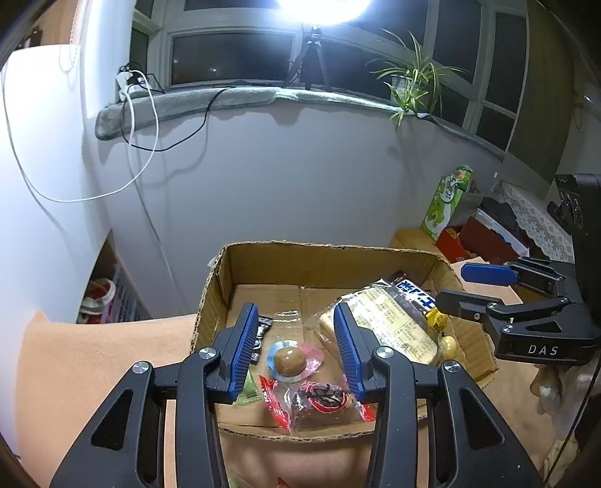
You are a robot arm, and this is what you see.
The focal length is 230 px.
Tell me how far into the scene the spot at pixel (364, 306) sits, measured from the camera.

About 20.9 cm.

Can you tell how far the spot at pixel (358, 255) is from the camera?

About 24.3 cm.

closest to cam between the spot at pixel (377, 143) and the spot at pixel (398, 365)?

The spot at pixel (398, 365).

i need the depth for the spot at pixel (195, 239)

About 61.5 cm.

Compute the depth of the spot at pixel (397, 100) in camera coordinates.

About 44.5 cm.

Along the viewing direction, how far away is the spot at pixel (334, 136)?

About 53.2 cm.

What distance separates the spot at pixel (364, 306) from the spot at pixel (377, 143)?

About 53.4 cm.

